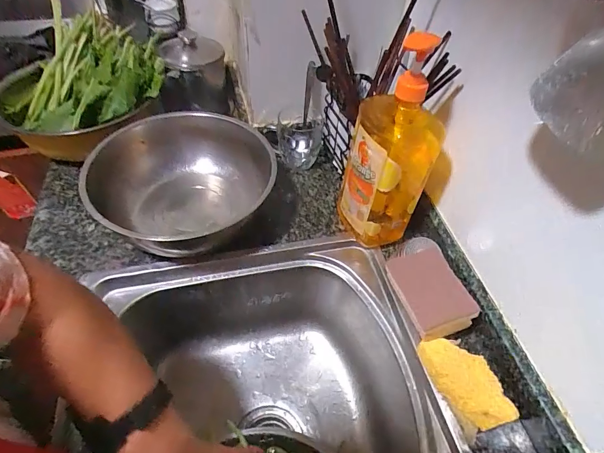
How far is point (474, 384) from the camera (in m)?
0.411
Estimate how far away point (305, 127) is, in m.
0.583
